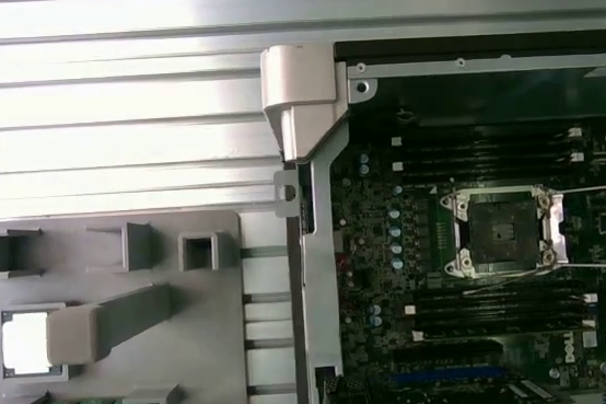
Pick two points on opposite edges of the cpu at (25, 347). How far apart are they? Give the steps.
Actual size ~ 5.2 cm
Opposite edges: (23, 312), (28, 374)
Size in the image = sqrt((28 - 23)**2 + (374 - 312)**2) = 62 px
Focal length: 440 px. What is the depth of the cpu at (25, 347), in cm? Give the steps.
Depth = focal length * actual size / size in the image = 440 * 5.2 / 62 = 36.9 cm
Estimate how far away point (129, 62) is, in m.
0.383
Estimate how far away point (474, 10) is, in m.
0.389
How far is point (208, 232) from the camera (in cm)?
33.6
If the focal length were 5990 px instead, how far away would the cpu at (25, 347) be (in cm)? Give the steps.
Depth = focal length * actual size / size in the image = 5990 * 5.2 / 62 = 502.4 cm
